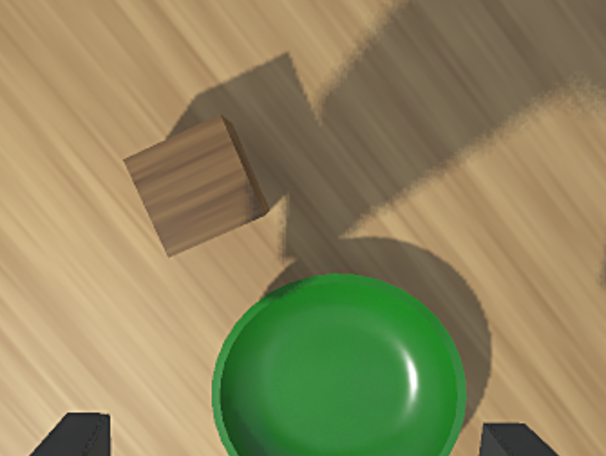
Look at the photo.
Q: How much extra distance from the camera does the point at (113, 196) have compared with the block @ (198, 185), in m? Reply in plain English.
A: It's 0.033m farther away.
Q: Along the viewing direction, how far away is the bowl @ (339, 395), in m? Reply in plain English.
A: Depth: 0.231m.
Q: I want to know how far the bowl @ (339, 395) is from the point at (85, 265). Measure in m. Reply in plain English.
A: That's roughly 0.105m.
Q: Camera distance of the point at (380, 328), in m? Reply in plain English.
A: Somewhere near 0.229m.
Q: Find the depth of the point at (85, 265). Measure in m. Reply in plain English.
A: About 0.232m.
